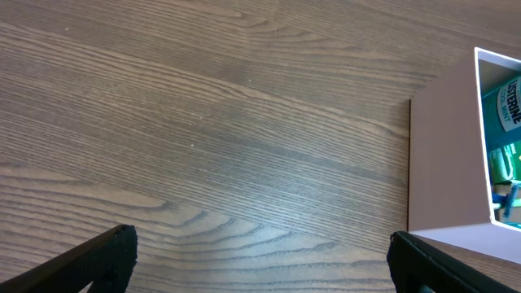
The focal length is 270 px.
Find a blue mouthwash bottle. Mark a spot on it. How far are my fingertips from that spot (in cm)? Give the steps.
Where the fingertips would meet: at (258, 240), depth ≈ 9.5 cm
Blue mouthwash bottle: at (501, 102), depth ≈ 28.2 cm
Ahead = object depth - fingertip depth = 28.2 - 9.5 = 18.7 cm
Right of the fingertips ≈ 26.0 cm
Down from the fingertips ≈ -8.2 cm
Straight-line distance = sqrt(ahead^2 + right^2 + down^2) = sqrt(18.7^2 + 26.0^2 + (-8.2)^2) = 33.1 cm
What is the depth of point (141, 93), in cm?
31.1
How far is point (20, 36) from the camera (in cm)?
31.6
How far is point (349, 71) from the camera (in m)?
0.369
